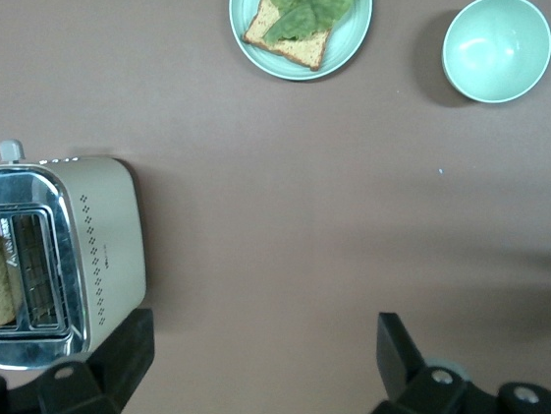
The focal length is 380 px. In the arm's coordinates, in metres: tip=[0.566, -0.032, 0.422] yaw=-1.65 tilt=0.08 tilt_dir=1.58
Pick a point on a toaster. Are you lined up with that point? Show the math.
Toaster: at (61, 254)
Where the gripper would land: (305, 202)
Gap right in the image ≈ -0.277 m
Gap up in the image ≈ -0.033 m
Image right, in the arm's axes = (cos(yaw), sin(yaw)) = (cos(-1.65), sin(-1.65)) = (-0.079, -0.997)
Image up, in the arm's axes = (-sin(yaw), cos(yaw)) = (0.997, -0.079)
Move = gap right * image right + gap up * image up = -0.277 * (-0.079, -0.997) + (-0.033) * (0.997, -0.079) = (-0.011, 0.279) m
New position = tip + move = (0.566, -0.032) + (-0.011, 0.279) = (0.555, 0.247) m
Distance to move = sqrt((-0.011)^2 + 0.279^2) = 0.279 m
Lined up (within 0.02 m)? 0.279 >= 0.02, so no
